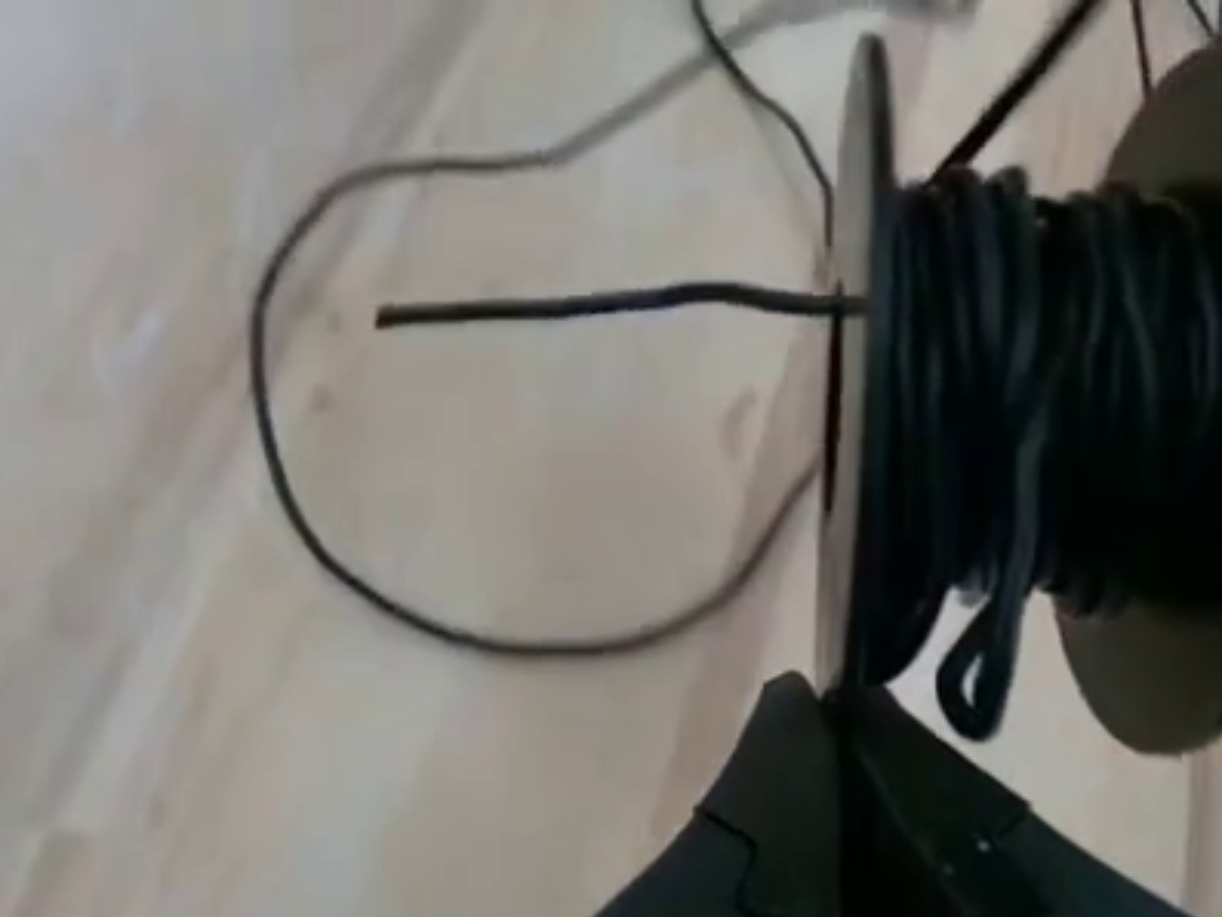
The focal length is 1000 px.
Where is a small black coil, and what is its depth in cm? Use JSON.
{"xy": [1041, 420], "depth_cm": 9.7}
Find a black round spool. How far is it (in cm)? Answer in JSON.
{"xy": [1174, 660], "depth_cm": 10.0}
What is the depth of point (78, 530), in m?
0.174
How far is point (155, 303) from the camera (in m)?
0.190
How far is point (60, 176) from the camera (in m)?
0.192
